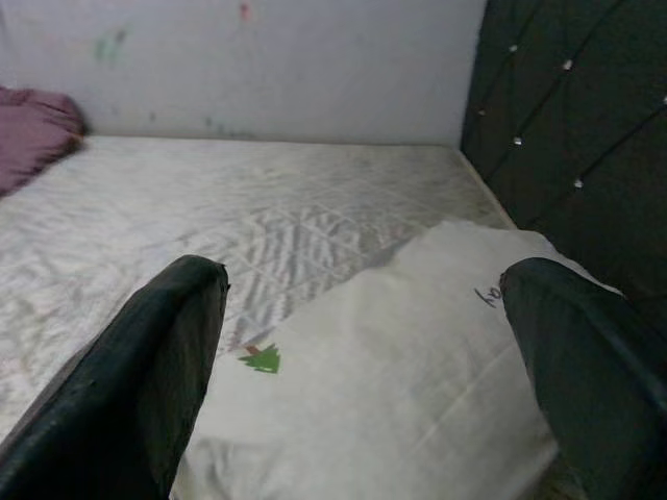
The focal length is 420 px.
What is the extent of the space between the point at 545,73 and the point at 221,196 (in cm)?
76.8

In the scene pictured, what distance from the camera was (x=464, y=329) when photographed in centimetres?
45.0

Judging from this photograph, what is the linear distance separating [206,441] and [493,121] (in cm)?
101.3

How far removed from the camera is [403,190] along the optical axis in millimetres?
1121

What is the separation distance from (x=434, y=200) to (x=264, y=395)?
78.1 cm

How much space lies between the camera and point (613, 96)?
25.81 inches

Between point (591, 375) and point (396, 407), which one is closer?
point (591, 375)

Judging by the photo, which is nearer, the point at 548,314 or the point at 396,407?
the point at 548,314

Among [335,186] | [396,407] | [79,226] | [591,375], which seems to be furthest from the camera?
[335,186]

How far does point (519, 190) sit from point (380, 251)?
354 millimetres

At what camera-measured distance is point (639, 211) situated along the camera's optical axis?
597 millimetres

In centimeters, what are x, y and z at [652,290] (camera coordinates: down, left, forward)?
(5.7, -42.4, 57.0)

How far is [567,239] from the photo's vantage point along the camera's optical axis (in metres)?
0.763

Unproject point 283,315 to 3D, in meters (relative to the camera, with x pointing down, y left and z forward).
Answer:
(0.112, 0.085, 0.704)

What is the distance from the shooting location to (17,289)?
0.741 meters

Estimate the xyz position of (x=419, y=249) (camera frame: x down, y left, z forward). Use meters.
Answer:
(0.003, -0.121, 0.615)

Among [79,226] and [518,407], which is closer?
[518,407]

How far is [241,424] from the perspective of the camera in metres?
0.395

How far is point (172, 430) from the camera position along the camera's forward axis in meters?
0.073

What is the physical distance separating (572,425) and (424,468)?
0.303 m

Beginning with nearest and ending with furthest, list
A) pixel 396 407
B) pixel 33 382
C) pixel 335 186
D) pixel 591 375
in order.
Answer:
pixel 591 375
pixel 396 407
pixel 33 382
pixel 335 186

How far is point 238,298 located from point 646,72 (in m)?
0.699

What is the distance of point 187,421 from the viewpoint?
0.080 meters
